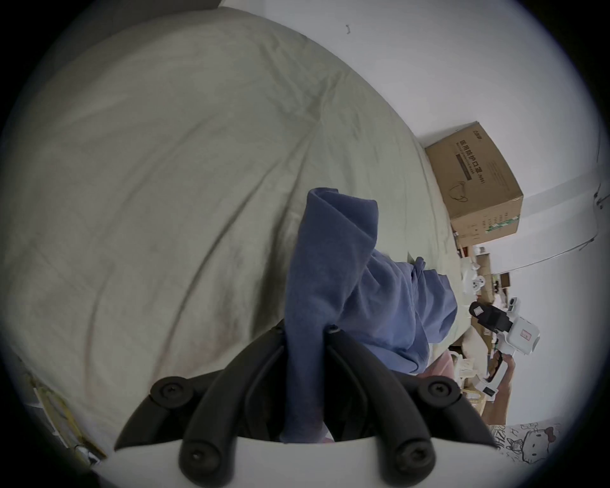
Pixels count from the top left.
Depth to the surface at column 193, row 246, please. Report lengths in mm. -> 108 mm
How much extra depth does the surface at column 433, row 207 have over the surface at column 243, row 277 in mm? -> 416 mm
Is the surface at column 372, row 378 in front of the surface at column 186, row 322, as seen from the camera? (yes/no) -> yes
